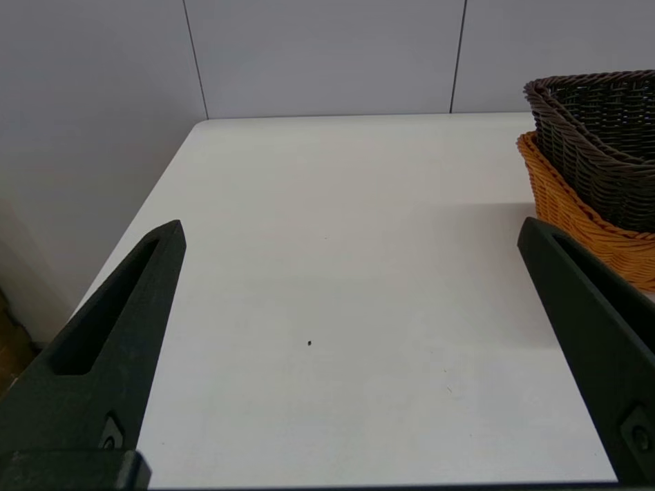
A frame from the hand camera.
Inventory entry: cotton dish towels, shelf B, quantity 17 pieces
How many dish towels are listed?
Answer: The entry lists 17 pieces.
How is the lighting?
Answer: The scene is evenly lit, with only soft shadows on the table.
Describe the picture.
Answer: Two dark gripper fingers reach over a mostly bare white tabletop, with a dark woven basket stacked in an orange one at the right and grey panels behind.
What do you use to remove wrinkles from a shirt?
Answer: An iron
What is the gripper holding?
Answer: Nothing
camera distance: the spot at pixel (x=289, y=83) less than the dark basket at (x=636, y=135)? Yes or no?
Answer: no
